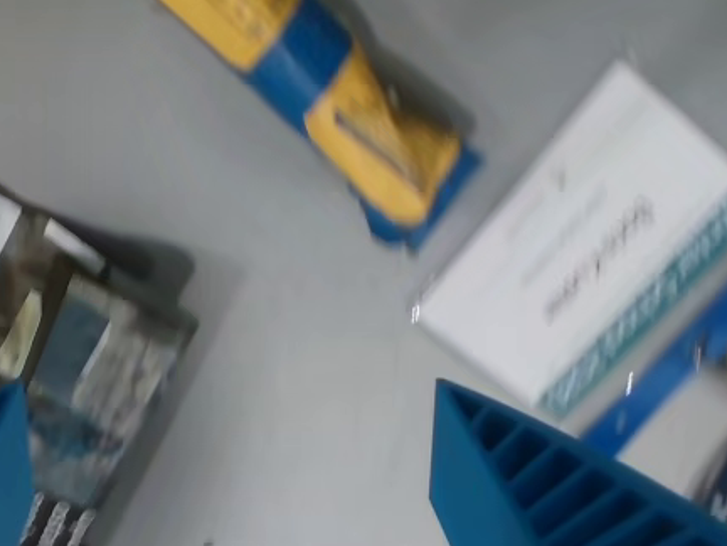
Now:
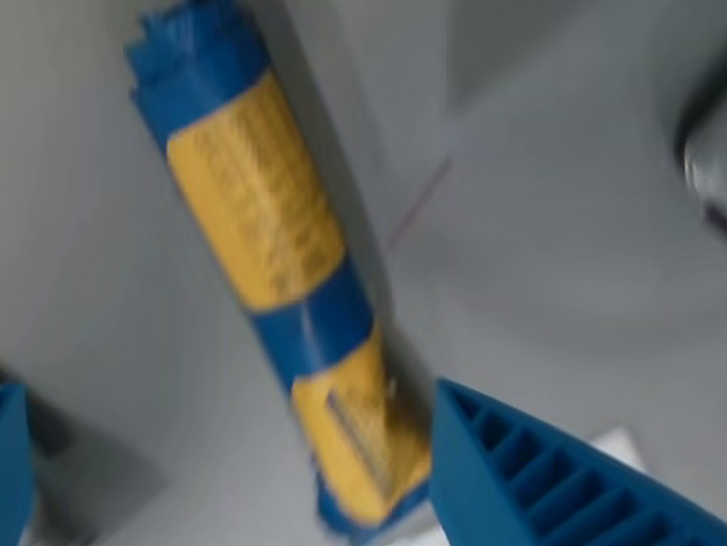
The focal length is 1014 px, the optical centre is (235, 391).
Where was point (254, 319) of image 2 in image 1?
[248, 77]
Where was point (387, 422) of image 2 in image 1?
[395, 120]
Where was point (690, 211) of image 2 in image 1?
out of view
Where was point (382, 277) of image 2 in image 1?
[353, 8]
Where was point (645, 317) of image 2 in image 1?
out of view
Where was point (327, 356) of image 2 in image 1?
[319, 81]
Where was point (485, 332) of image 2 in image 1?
[462, 22]
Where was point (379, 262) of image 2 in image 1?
out of view
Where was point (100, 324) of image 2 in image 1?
[136, 149]
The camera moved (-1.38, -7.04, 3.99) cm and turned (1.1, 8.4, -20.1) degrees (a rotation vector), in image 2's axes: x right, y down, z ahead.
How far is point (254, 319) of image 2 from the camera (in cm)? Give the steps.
Match in image 1: (248, 77)
Lens distortion: small
Corrected for the turn = (248, 77) rotated by (-1.1, -8.4, 20.1) degrees = (206, 95)
Disparity in y = 95 - 319 = -224 px
Pixels from centre = 95 - 391 = -296 px
Depth = (focal length · move down - pixels from centre · move ahead) / disparity = (1014 · (-7.04) - (-296) · 3.99) / (-224) = (-7138.56 - (-1181.04)) / (-224) = -5957.52 / (-224) = 26.6 cm
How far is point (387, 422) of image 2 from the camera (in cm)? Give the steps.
Match in image 1: (395, 120)
Lens distortion: small
Corrected for the turn = (395, 120) rotated by (-1.1, -8.4, 20.1) degrees = (325, 189)
Disparity in y = 189 - 422 = -233 px
Pixels from centre = 189 - 391 = -202 px
Depth = (focal length · move down - pixels from centre · move ahead) / disparity = (1014 · (-7.04) - (-202) · 3.99) / (-233) = (-7138.56 - (-805.98)) / (-233) = -6332.58 / (-233) = 27.2 cm
